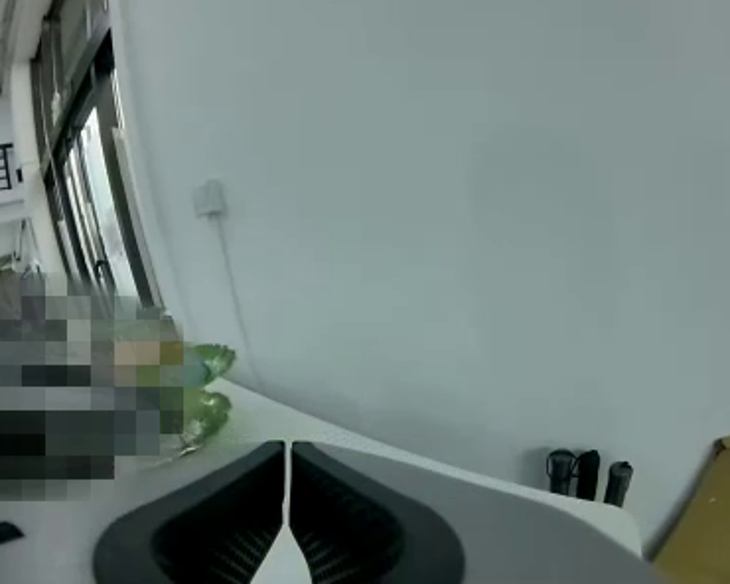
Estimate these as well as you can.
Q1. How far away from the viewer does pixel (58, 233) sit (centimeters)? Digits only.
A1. 261.0

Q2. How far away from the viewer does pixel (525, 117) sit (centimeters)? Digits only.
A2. 38.0

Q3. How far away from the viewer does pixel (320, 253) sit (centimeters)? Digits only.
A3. 59.6

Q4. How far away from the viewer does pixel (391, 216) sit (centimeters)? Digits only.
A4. 51.1

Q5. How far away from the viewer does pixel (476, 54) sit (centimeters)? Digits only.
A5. 37.4

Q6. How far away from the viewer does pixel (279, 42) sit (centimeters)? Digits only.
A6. 48.2

